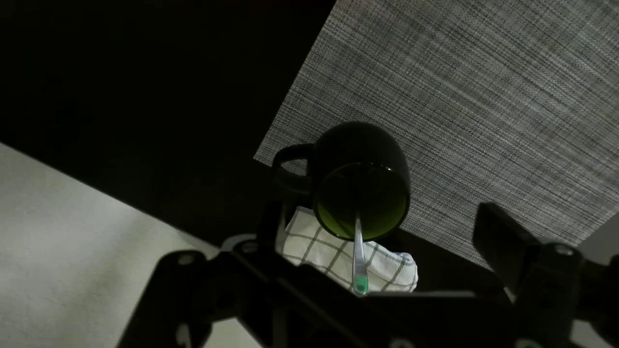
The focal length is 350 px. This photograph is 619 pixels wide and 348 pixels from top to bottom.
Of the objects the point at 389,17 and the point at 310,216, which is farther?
the point at 310,216

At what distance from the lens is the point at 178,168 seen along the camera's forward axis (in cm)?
42.4

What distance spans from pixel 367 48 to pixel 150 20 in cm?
21.3

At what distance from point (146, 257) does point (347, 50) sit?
0.325 meters

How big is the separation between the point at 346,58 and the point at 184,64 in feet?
0.545

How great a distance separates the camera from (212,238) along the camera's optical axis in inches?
18.90

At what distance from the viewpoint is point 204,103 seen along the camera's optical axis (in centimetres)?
38.4

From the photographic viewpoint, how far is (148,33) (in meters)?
0.348

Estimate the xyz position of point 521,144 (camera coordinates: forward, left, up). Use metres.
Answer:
(0.406, -0.240, 0.035)

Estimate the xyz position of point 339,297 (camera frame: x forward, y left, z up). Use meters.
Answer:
(0.086, -0.007, -0.030)

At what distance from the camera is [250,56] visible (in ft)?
1.176

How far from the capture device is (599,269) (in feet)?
0.372

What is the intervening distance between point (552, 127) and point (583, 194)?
0.367 feet

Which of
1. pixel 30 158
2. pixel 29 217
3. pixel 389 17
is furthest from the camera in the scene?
pixel 30 158

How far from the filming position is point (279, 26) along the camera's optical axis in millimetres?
344

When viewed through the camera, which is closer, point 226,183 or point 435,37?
point 435,37

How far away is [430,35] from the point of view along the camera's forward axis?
0.348 meters
